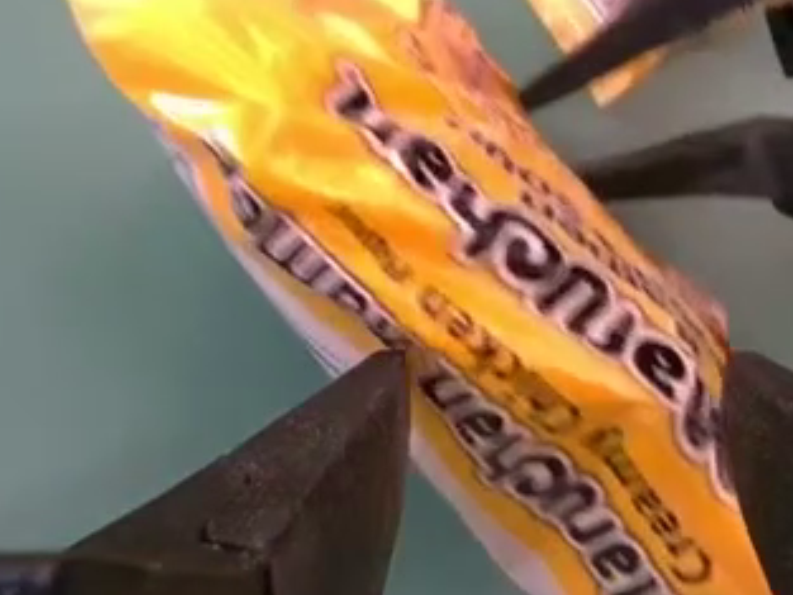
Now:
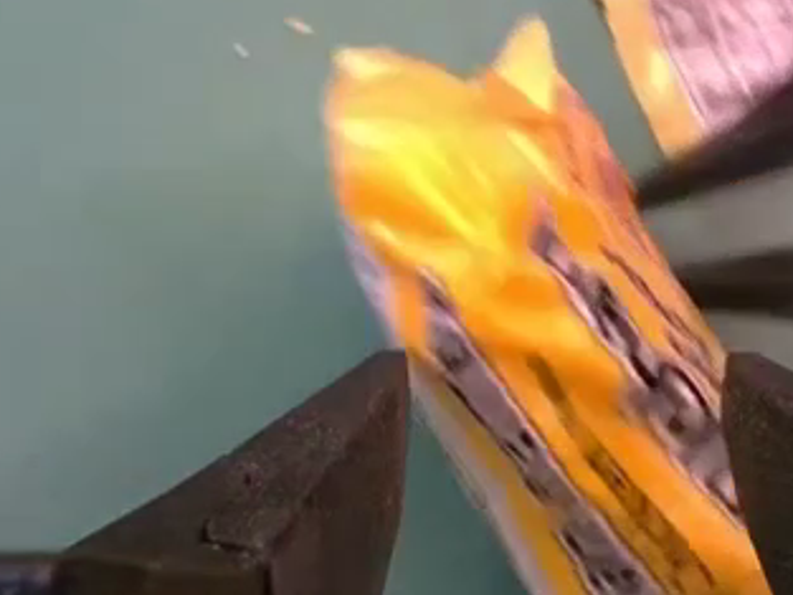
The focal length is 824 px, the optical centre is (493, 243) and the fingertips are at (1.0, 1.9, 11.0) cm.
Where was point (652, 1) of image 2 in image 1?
out of view
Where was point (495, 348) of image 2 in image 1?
[291, 202]
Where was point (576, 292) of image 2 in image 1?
[385, 146]
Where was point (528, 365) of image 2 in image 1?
[337, 221]
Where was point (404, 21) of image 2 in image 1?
out of view
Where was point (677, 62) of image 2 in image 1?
out of view
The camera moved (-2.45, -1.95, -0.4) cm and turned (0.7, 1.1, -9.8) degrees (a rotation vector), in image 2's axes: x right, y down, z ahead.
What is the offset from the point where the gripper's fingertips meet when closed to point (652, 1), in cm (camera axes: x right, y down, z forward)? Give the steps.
Same point in image 1: out of view, so can't triangulate
Estimated depth ≈ 25.2 cm
Right of the camera = (x - centre x) * depth / focal length = (652 - 493) * 25.2 / 824 = 4.9 cm
Down from the camera = (y - centre y) * depth / focal length = (1 - 243) * 25.2 / 824 = -7.4 cm
From the fingertips = (right, down, depth) - fingertips = (4.9, -7.4, 25.2) - (1.0, 1.9, 11.0) = (3.9, -9.3, 14.2) cm
If I closed now, would that point be between the fingertips? no
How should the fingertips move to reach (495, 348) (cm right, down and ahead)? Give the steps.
Same point in image 1: (291, 202)
Lens distortion: small
With the camera's turn undone = (291, 202) rotated by (-0.7, -1.1, 9.8) degrees = (284, 177)
Disparity in x = 284 - 495 = -211 px
Pixels from centre = 284 - 493 = -209 px
Depth = (focal length * move right - pixels from centre * move ahead) / disparity = (824 * (-2.45) - (-209) * (-0.4)) / (-211) = (-2018.8 - 83.6) / (-211) = -2102.4 / (-211) = 10.0 cm
Right of the camera = (x - centre x) * depth / focal length = (495 - 493) * 10.0 / 824 = 0.0 cm
Down from the camera = (y - centre y) * depth / focal length = (348 - 243) * 10.0 / 824 = 1.3 cm
From the fingertips = (right, down, depth) - fingertips = (0.0, 1.3, 10.0) - (1.0, 1.9, 11.0) = (-1.0, -0.6, -1.0) cm
If I closed now, would that point be between the fingertips? yes
